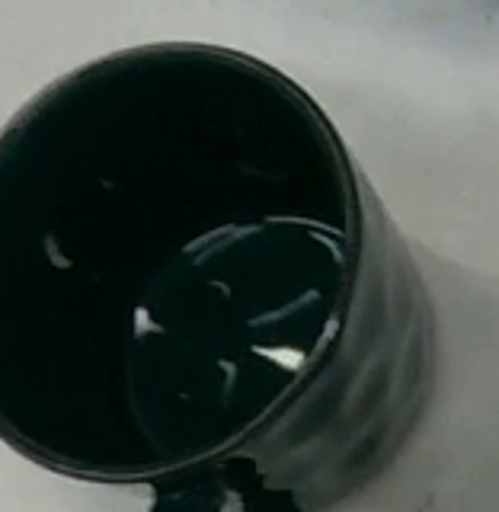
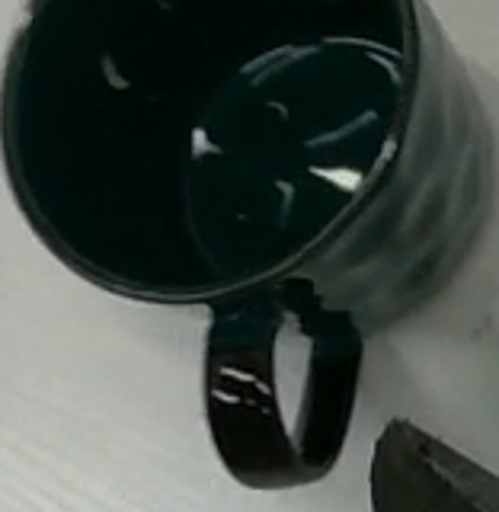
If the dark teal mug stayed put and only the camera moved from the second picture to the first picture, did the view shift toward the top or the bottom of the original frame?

The top

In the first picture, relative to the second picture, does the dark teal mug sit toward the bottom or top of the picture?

Bottom

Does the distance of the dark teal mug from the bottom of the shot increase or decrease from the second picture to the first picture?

Decrease

